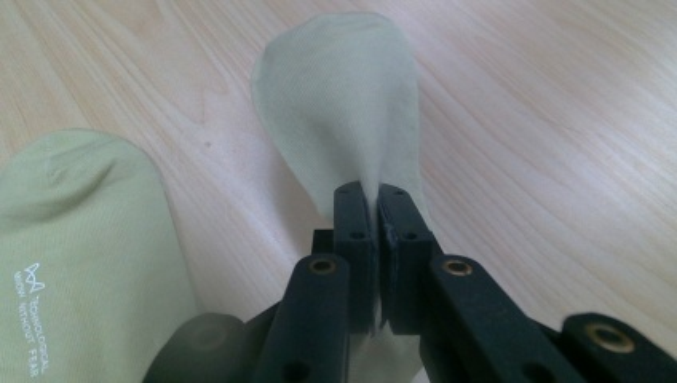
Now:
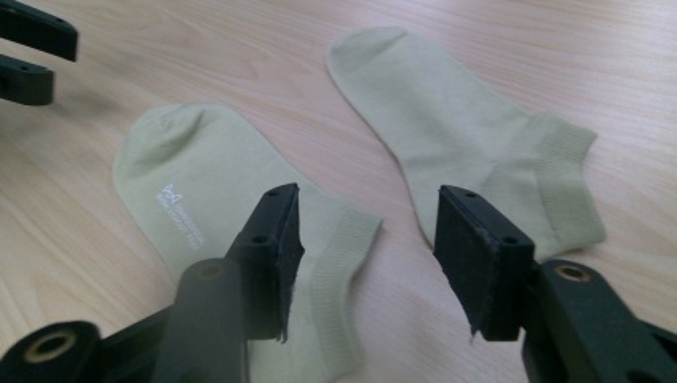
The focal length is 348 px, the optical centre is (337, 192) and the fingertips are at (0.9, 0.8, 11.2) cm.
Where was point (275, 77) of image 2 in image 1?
[224, 131]
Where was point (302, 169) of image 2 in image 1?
[197, 286]
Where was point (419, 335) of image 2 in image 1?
out of view
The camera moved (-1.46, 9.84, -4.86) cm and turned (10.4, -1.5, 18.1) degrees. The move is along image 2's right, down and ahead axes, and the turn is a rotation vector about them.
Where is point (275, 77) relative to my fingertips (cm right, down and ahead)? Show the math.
Match in image 1: (224, 131)
Lens distortion: small
Without the rotation = (224, 131) rotated by (-10.4, 1.5, -18.1) degrees = (231, 230)
Parallax in y = 230 - 77 = 153 px
Pixels from centre = 230 - 192 = 38 px
Depth = (focal length * move down - pixels from centre * move ahead) / parallax = (348 * 9.84 - 38 * (-4.86)) / 153 = (3424.32 - (-184.68)) / 153 = 3609 / 153 = 23.6 cm
Right of the camera = (x - centre x) * depth / focal length = (275 - 337) * 23.6 / 348 = -4.2 cm
Down from the camera = (y - centre y) * depth / focal length = (77 - 192) * 23.6 / 348 = -7.8 cm
Offset = (right, down, depth) - fingertips = (-4.2, -7.8, 23.6) - (0.9, 0.8, 11.2) = (-5.1, -8.6, 12.4) cm
If I closed now, would that point be between the fingertips? no
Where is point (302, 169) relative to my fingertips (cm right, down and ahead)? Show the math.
Match in image 1: (197, 286)
Lens distortion: small
Without the rotation = (197, 286) rotated by (-10.4, 1.5, -18.1) degrees = (245, 397)
Parallax in y = 397 - 169 = 228 px
Pixels from centre = 397 - 192 = 205 px
Depth = (focal length * move down - pixels from centre * move ahead) / parallax = (348 * 9.84 - 205 * (-4.86)) / 228 = (3424.32 - (-996.3)) / 228 = 4420.62 / 228 = 19.4 cm
Right of the camera = (x - centre x) * depth / focal length = (302 - 337) * 19.4 / 348 = -2.0 cm
Down from the camera = (y - centre y) * depth / focal length = (169 - 192) * 19.4 / 348 = -1.3 cm
Offset = (right, down, depth) - fingertips = (-2.0, -1.3, 19.4) - (0.9, 0.8, 11.2) = (-2.9, -2.1, 8.2) cm
If I closed now, would that point be between the fingertips? no
